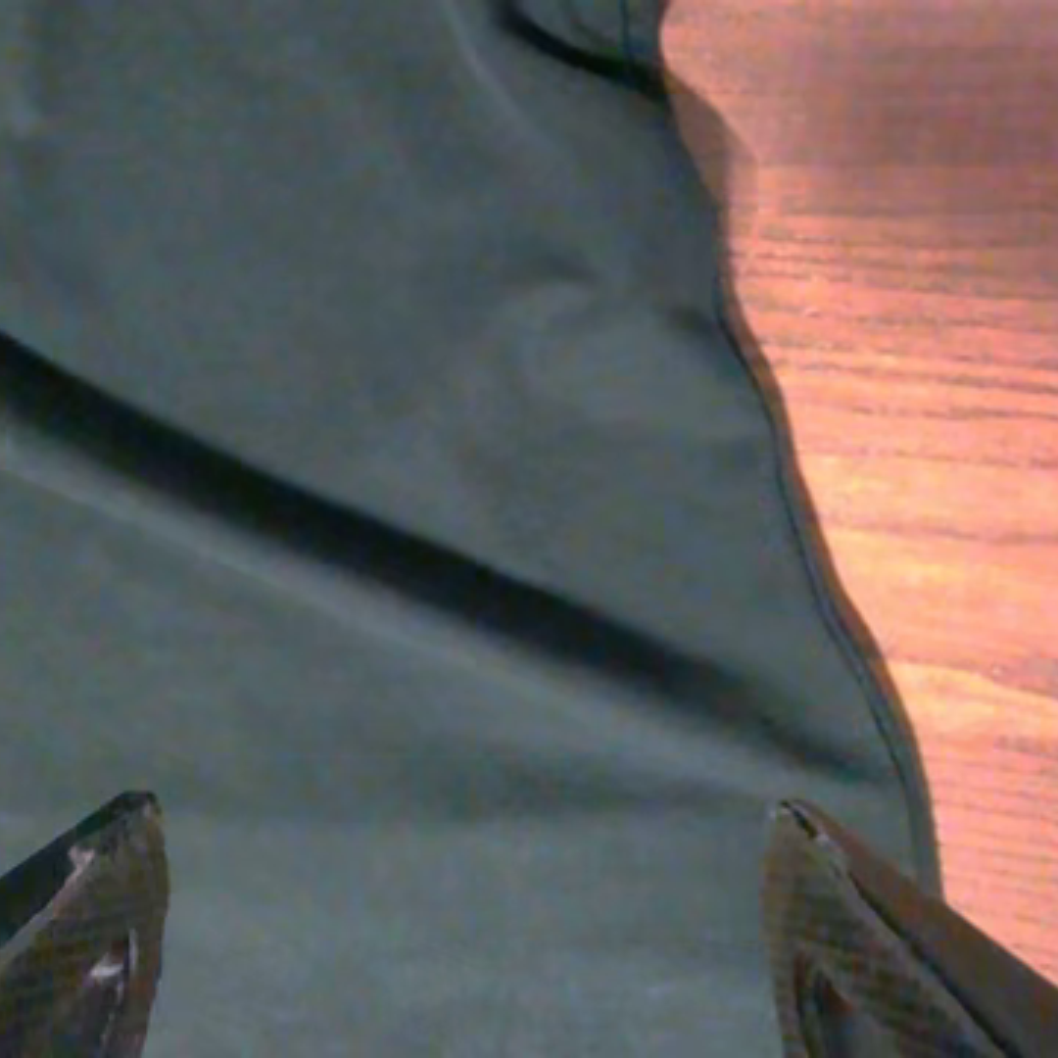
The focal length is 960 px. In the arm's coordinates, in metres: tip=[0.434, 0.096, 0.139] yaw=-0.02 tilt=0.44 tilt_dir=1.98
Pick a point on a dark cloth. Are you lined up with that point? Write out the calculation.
Dark cloth: at (160, 427)
Where the gripper would land: (585, 647)
Error right in the picture ≈ -0.115 m
Error up in the picture ≈ 0.057 m
Picture right, in the arm's axes = (cos(yaw), sin(yaw)) = (cos(-0.02), sin(-0.02)) = (1.000, -0.020)
Picture up, in the arm's axes = (-sin(yaw), cos(yaw)) = (0.020, 1.000)
Move = error right · picture right + error up · picture up = -0.115 · (1.000, -0.020) + 0.057 · (0.020, 1.000) = (-0.114, 0.059) m
New position = tip + move = (0.434, 0.096) + (-0.114, 0.059) = (0.320, 0.155) m
Length of the move = √((-0.114)² + 0.059²) = 0.128 m
Lined up (within 0.02 m)? 0.128 ≥ 0.02, so no
